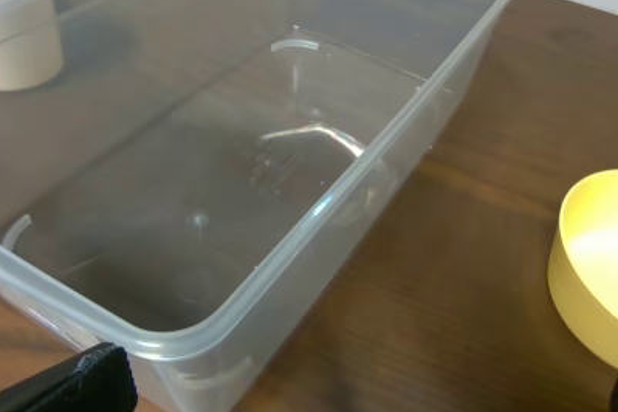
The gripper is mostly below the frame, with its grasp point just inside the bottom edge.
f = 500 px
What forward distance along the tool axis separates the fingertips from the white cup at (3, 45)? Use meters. 0.175 meters in the pointing direction.
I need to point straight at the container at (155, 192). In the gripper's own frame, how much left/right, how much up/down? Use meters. It's 0.123 meters left and 0.041 meters down in the gripper's frame.
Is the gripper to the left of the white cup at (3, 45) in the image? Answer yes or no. no
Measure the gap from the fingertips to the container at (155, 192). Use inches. 9.3 inches in a straight line.
